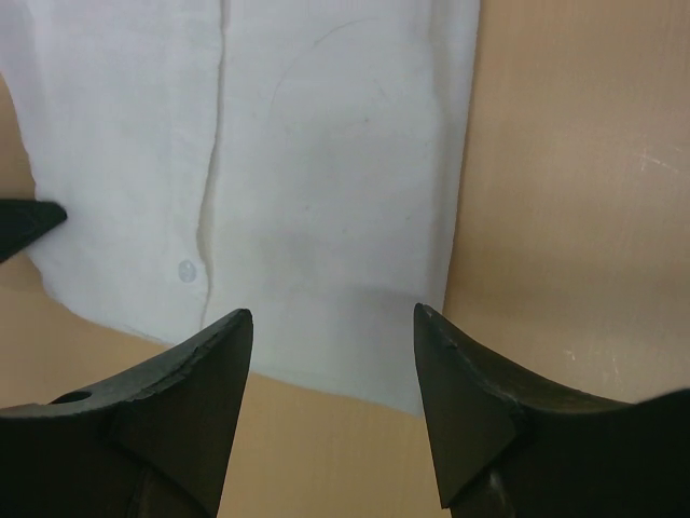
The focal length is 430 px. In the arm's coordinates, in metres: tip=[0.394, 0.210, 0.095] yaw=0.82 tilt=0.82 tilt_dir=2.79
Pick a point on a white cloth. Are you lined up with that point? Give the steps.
White cloth: pixel (327, 182)
Where the gripper would land, going straight down: (381, 287)
Gap right in the image ~ -0.025 m
Gap up in the image ~ 0.049 m
Image right, in the arm's axes = (cos(yaw), sin(yaw)) = (cos(0.82), sin(0.82)) = (0.682, 0.731)
Image up, in the arm's axes = (-sin(yaw), cos(yaw)) = (-0.731, 0.682)
Move = gap right * image right + gap up * image up = -0.025 * (0.682, 0.731) + 0.049 * (-0.731, 0.682) = (-0.053, 0.015) m
Goal = tip + move = (0.394, 0.210) + (-0.053, 0.015) = (0.341, 0.225) m
Distance to move = sqrt((-0.053)**2 + 0.015**2) = 0.055 m
Lined up (within 0.02 m)? 0.055 >= 0.02, so no
